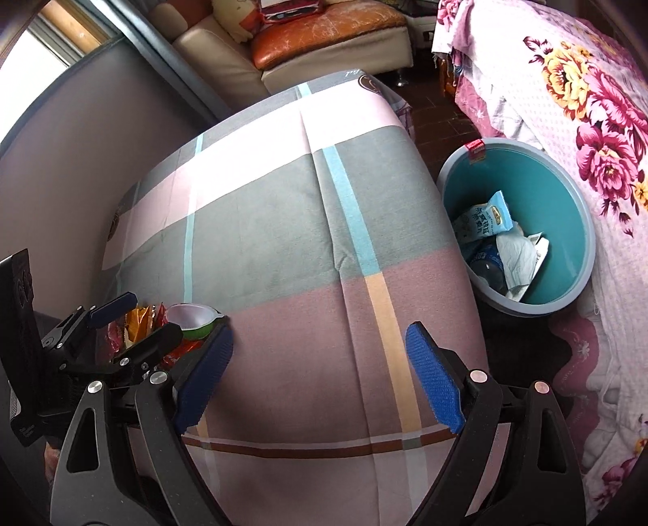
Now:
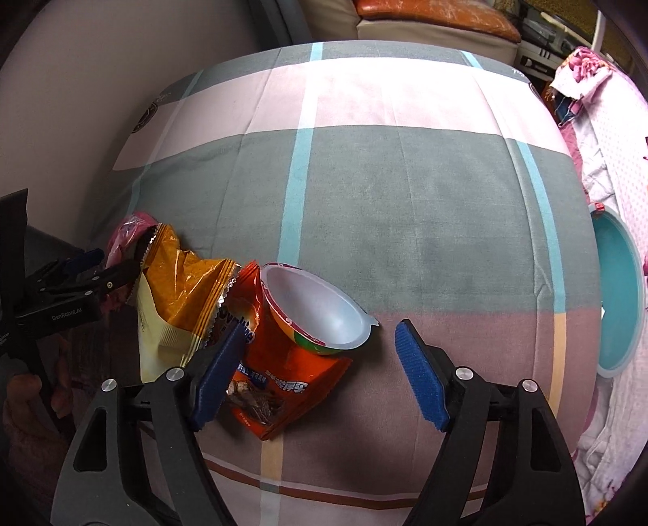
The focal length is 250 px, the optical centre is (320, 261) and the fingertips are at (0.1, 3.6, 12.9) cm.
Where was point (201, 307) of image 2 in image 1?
[145, 331]
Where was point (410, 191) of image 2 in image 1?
[240, 233]
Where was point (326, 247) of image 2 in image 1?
[202, 284]
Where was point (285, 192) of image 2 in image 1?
[183, 259]
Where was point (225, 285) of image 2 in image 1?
[151, 318]
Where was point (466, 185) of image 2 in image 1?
[274, 211]
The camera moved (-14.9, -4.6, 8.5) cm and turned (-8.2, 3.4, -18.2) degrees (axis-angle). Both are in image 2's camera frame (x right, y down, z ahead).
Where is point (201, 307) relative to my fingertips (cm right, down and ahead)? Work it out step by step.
In image 1: (145, 331)
Lens distortion: too large to triangulate
Estimated depth ≈ 12.4 cm
Right of the camera ≈ -6.5 cm
Down from the camera ≈ 2.6 cm
Offset = (right, down, depth) - fingertips = (-6.5, 2.6, 12.4) - (0.1, 3.6, 12.9) = (-6.6, -1.0, -0.5) cm
Would closing now pinch that exact spot? no
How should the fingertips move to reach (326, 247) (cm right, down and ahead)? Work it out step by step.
In image 1: (202, 284)
Lens distortion: too large to triangulate
Estimated depth ≈ 16.7 cm
Right of the camera = (x - centre x) * depth / focal length = (326 - 320) * 16.7 / 250 = 0.4 cm
Down from the camera = (y - centre y) * depth / focal length = (247 - 261) * 16.7 / 250 = -0.9 cm
Offset = (right, down, depth) - fingertips = (0.4, -0.9, 16.7) - (0.1, 3.6, 12.9) = (0.3, -4.5, 3.8) cm
Would closing now pinch that exact spot? no
